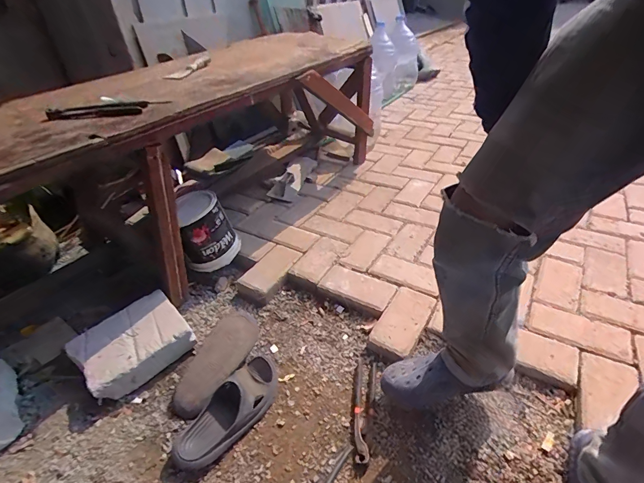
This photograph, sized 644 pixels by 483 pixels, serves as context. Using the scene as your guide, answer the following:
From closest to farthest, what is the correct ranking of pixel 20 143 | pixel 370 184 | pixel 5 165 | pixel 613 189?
pixel 613 189
pixel 5 165
pixel 20 143
pixel 370 184

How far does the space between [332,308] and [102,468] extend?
62.0cm

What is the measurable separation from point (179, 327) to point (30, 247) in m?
0.628

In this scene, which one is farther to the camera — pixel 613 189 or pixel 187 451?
pixel 187 451

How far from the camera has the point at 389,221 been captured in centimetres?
131.6

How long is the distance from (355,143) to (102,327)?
129.8cm

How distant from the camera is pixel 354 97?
1.593 m

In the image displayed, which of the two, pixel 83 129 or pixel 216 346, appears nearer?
pixel 83 129

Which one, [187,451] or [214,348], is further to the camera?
[214,348]

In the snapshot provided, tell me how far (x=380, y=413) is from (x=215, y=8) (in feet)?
6.408

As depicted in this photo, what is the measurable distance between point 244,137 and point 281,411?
151.3 cm

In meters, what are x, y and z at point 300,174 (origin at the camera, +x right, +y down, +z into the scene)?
(-0.098, -0.303, 1.620)

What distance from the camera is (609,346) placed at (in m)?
0.839

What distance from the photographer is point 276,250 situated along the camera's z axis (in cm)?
119.1

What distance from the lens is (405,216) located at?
4.471 feet

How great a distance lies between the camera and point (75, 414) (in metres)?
0.803

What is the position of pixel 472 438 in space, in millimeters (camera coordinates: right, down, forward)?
(309, 404, 736)

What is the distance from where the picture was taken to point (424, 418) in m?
0.773

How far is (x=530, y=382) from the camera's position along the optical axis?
0.804 meters

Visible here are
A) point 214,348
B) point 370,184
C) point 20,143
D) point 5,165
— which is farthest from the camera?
point 370,184

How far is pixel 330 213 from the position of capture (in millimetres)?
1386

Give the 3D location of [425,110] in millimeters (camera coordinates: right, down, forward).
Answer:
(684, -861, 2362)

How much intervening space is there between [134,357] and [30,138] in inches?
20.10
